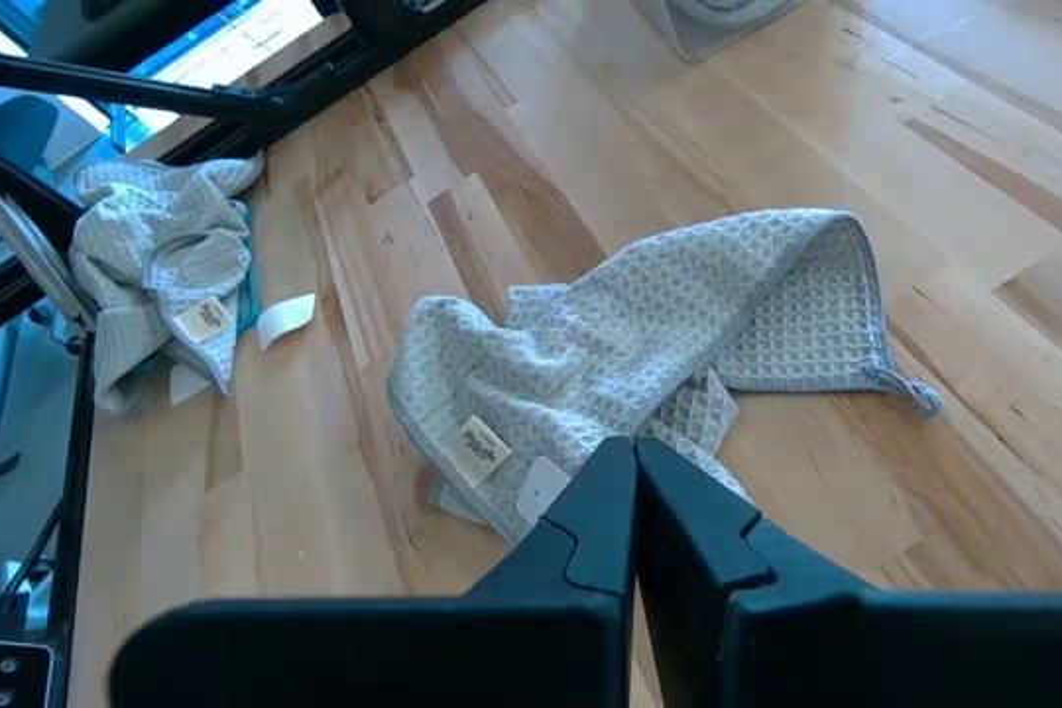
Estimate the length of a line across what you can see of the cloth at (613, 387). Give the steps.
True span ≈ 22.8 cm
Endpoints: (415, 442), (884, 314)
Span in pixels = √((884 − 415)² + (442 − 314)²) = 486 px
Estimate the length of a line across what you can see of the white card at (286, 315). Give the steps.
True span ≈ 5.0 cm
Endpoints: (258, 334), (315, 297)
Span in pixels = √((315 − 258)² + (334 − 297)²) = 68 px
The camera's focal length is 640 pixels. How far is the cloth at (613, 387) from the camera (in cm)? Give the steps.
Depth = focal length × true span / span in pixels = 640 × 22.8 / 486 = 30.0 cm
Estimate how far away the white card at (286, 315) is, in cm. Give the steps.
Depth = focal length × true span / span in pixels = 640 × 5.0 / 68 = 47.1 cm
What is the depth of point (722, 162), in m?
0.39
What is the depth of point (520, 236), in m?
0.42
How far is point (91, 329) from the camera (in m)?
0.56
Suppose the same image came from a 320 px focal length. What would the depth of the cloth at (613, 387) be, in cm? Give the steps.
Depth = focal length × true span / span in pixels = 320 × 22.8 / 486 = 15.0 cm
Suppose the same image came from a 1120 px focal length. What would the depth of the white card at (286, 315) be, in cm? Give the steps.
Depth = focal length × true span / span in pixels = 1120 × 5.0 / 68 = 82.4 cm
